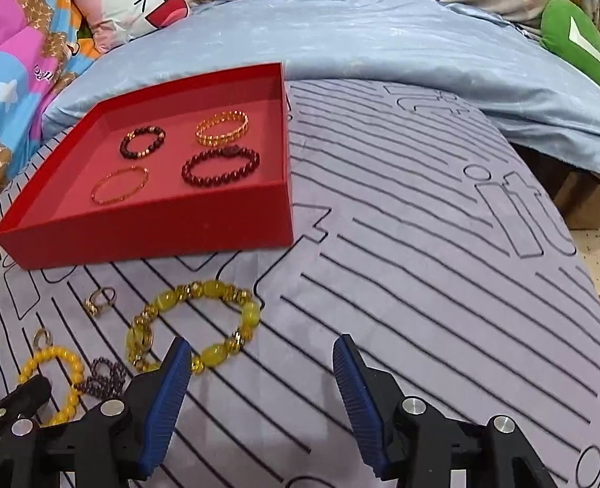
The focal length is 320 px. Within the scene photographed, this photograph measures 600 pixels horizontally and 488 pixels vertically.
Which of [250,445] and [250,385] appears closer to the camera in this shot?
[250,445]

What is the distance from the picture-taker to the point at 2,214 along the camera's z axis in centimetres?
27.3

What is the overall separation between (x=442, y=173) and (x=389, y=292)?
129mm

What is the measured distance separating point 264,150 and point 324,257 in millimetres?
133

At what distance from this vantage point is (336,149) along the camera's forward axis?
27.3cm

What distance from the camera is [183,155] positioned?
0.291m

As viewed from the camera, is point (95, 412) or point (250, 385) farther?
point (250, 385)

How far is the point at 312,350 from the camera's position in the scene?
158mm

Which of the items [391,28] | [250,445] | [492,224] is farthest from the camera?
[391,28]

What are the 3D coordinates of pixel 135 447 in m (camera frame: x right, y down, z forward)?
(-0.039, 0.049, 0.060)

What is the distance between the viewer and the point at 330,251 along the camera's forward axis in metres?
0.199

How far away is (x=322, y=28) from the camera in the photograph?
499mm

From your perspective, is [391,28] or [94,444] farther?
[391,28]

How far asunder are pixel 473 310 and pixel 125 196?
27.9 cm

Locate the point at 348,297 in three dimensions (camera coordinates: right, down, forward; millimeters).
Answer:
(27, 29, 177)

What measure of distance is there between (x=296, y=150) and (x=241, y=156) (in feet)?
0.159

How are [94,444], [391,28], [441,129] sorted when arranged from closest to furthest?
[94,444]
[441,129]
[391,28]

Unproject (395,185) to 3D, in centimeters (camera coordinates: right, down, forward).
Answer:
(7.3, -4.4, 23.6)

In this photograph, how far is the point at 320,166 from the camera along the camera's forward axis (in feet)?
0.848

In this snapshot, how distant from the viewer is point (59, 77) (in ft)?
1.617

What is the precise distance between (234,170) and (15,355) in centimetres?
23.2

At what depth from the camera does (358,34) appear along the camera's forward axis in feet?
1.540

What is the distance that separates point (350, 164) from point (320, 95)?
151 millimetres
